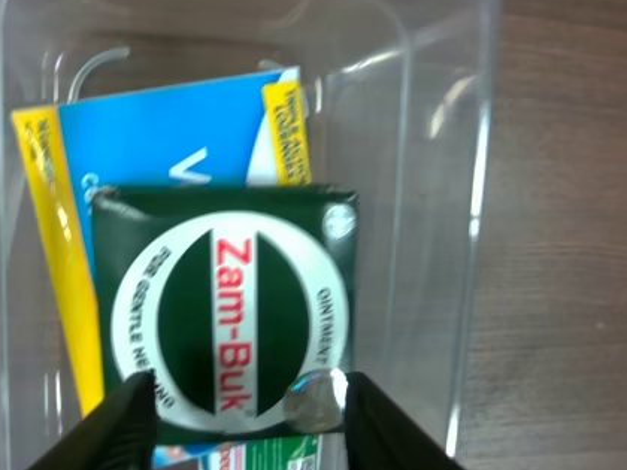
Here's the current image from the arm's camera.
> Where along the depth axis is the point at x=527, y=130, counting from the camera? Measure in cm. Leave out the unit.
25.7
> Please tell me whether the point at x=463, y=417 or the point at x=182, y=357 is farther from the camera.
point at x=463, y=417
> Say the depth of the point at x=405, y=403. Measure in cm. Leave out the unit.
25.9
> Which of the point at x=41, y=143 and the point at x=566, y=317 is the camera farther from?
point at x=566, y=317
